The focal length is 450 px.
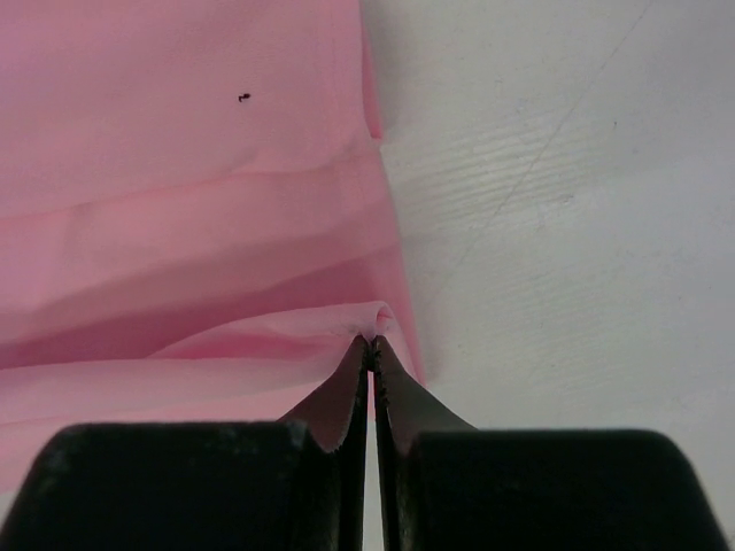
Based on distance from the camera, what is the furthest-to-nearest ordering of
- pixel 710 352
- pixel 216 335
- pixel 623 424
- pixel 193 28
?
pixel 623 424 → pixel 710 352 → pixel 216 335 → pixel 193 28

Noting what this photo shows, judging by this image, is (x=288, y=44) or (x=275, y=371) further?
(x=275, y=371)

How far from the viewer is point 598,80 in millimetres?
158

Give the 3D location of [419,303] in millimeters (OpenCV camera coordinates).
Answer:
(19, 9, 202)

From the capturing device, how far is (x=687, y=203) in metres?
0.180

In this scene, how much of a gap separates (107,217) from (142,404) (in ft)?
0.262

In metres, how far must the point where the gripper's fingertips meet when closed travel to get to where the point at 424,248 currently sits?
0.055

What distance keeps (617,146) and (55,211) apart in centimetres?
21.8

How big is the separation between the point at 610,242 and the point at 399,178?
0.093 m

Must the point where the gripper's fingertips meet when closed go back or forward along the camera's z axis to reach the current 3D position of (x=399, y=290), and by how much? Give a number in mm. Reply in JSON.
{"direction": "forward", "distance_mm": 47}

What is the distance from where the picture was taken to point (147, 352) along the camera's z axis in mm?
206

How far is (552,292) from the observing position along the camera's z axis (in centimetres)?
20.0

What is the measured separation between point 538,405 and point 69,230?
230 mm

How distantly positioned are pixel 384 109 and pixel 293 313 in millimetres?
86

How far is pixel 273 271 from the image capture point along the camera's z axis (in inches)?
7.40

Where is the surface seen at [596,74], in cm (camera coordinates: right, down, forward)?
(7.7, -7.3, 15.7)

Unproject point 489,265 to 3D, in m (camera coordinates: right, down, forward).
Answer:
(0.048, -0.007, 0.193)

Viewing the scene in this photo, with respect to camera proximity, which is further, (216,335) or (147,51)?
(216,335)

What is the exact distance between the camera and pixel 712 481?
26.4 centimetres

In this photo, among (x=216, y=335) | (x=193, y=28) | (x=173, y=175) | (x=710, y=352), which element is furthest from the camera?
(x=710, y=352)

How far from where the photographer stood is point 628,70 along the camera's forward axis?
6.15 inches

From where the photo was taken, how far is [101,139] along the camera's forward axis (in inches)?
6.29

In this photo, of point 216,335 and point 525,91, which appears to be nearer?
point 525,91

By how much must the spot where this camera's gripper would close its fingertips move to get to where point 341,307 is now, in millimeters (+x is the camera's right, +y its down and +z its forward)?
(-13, -8, 35)

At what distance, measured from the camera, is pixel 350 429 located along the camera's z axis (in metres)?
0.078

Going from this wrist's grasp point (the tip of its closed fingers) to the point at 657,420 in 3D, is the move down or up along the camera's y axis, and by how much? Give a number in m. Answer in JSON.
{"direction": "down", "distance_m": 0.056}

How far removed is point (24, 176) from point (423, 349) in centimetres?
17.5
